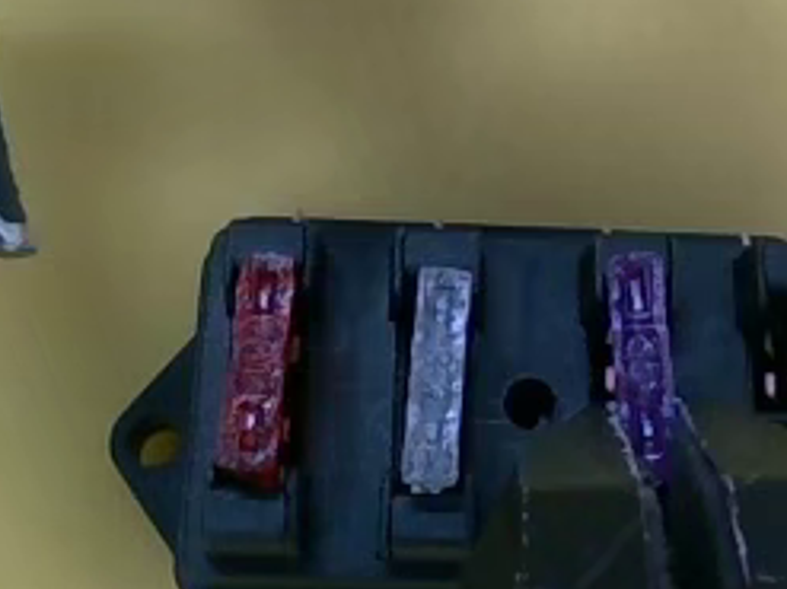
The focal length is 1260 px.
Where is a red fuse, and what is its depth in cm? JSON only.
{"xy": [253, 444], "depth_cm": 10.8}
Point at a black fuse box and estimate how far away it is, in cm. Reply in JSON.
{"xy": [317, 561], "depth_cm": 11.1}
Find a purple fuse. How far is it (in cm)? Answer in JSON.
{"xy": [635, 281], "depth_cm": 11.7}
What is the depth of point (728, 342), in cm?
12.4
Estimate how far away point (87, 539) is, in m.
0.128
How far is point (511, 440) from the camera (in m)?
0.115
